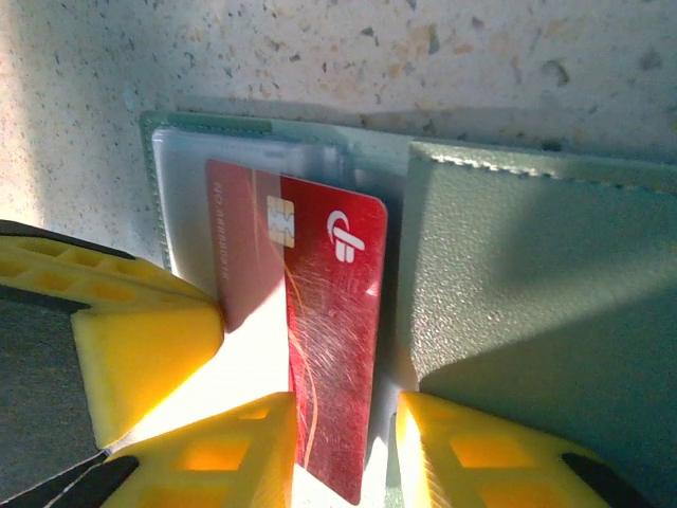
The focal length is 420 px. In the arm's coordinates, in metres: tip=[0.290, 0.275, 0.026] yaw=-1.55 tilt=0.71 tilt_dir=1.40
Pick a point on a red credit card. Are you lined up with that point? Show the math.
Red credit card: at (333, 318)
Where the gripper would land, going straight down: (357, 403)
Error right in the picture ≈ -0.007 m
Error up in the picture ≈ 0.020 m
Picture right, in the arm's axes = (cos(yaw), sin(yaw)) = (cos(-1.55), sin(-1.55)) = (0.021, -1.000)
Picture up, in the arm's axes = (-sin(yaw), cos(yaw)) = (1.000, 0.021)
Move = error right · picture right + error up · picture up = -0.007 · (0.021, -1.000) + 0.020 · (1.000, 0.021) = (0.020, 0.007) m
Target = tip + move = (0.290, 0.275) + (0.020, 0.007) = (0.310, 0.282) m
Length of the move = √(0.020² + 0.007²) = 0.021 m
Lined up (within 0.02 m)? 0.021 ≥ 0.02, so no
